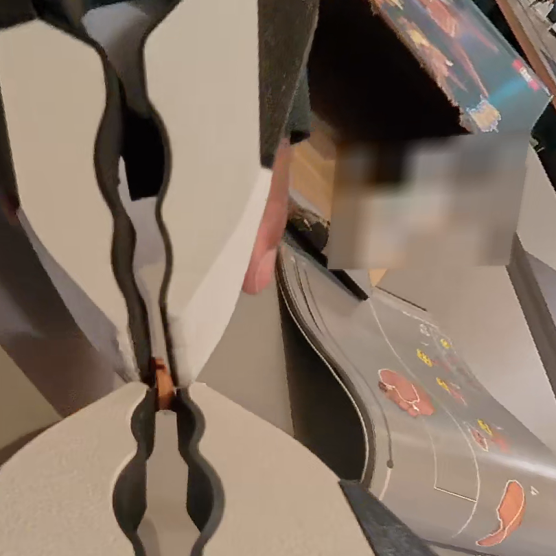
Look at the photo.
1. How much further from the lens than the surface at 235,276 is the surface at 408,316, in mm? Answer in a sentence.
The surface at 408,316 sits 211 mm further back.
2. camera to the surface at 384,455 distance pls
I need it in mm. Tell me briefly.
Maybe 203 mm.
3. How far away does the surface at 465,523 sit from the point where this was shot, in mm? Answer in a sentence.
It's roughly 221 mm from the lens.
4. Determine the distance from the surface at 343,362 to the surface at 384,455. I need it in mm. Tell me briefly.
Roughly 49 mm.
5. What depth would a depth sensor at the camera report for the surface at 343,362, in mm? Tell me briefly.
Around 242 mm.
